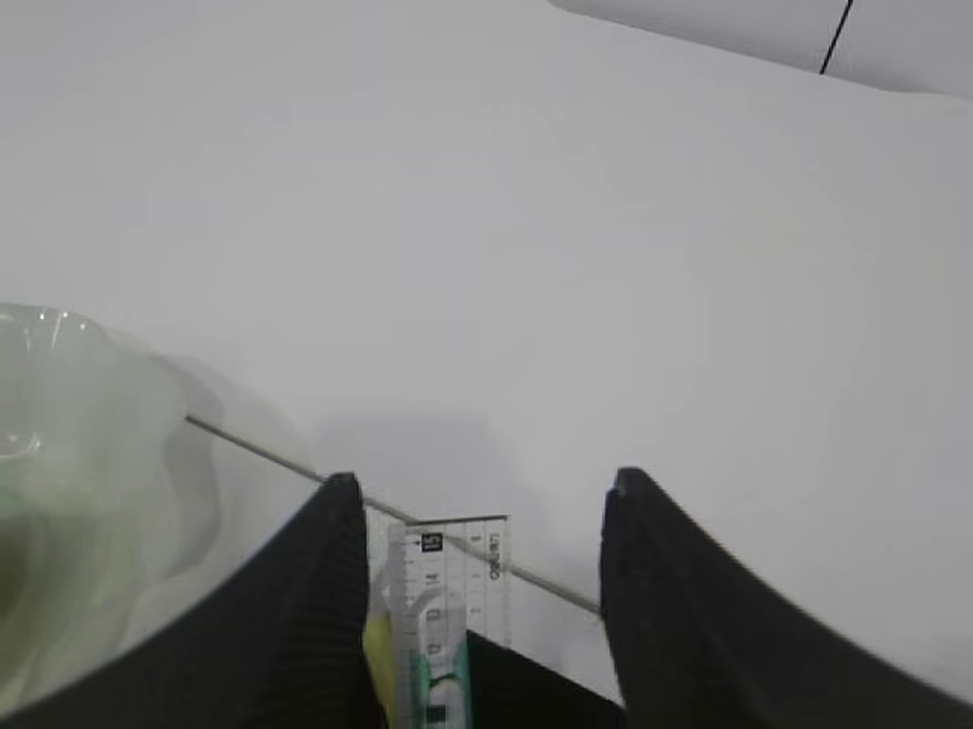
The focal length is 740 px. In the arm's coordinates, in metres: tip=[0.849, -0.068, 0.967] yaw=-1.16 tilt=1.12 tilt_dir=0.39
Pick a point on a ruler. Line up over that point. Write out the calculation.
Ruler: pixel (437, 679)
Where the gripper would land: (458, 666)
Error right in the image ~ -0.005 m
Error up in the image ~ -0.002 m
Image right, in the arm's axes = (cos(yaw), sin(yaw)) = (cos(-1.16), sin(-1.16)) = (0.399, -0.917)
Image up, in the arm's axes = (-sin(yaw), cos(yaw)) = (0.917, 0.399)
Move = error right * image right + error up * image up = -0.005 * (0.399, -0.917) + (-0.002) * (0.917, 0.399) = (-0.004, 0.004) m
Target = tip + move = (0.849, -0.068) + (-0.004, 0.004) = (0.845, -0.064) m
Length of the move = sqrt((-0.004)**2 + 0.004**2) = 0.006 m
Lined up before the move (within 0.02 m)? 0.006 < 0.02, so yes
